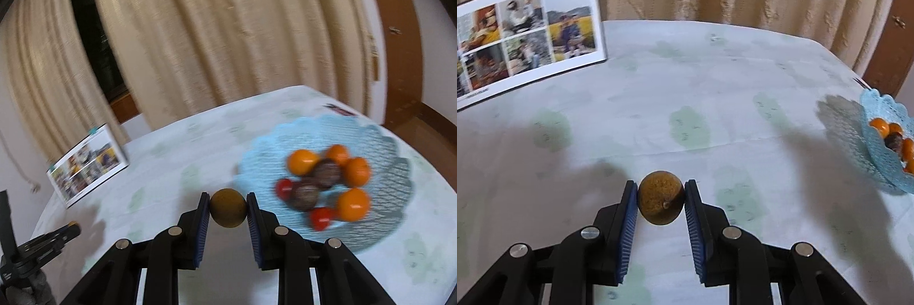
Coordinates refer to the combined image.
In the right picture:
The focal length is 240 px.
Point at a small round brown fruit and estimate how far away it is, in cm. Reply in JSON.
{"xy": [661, 197], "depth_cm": 11.2}
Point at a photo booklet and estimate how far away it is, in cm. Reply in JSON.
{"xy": [507, 44], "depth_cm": 26.3}
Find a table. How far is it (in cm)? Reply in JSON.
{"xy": [702, 87], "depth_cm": 32.4}
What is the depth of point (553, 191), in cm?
19.0
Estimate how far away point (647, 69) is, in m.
0.347
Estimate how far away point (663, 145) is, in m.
0.242
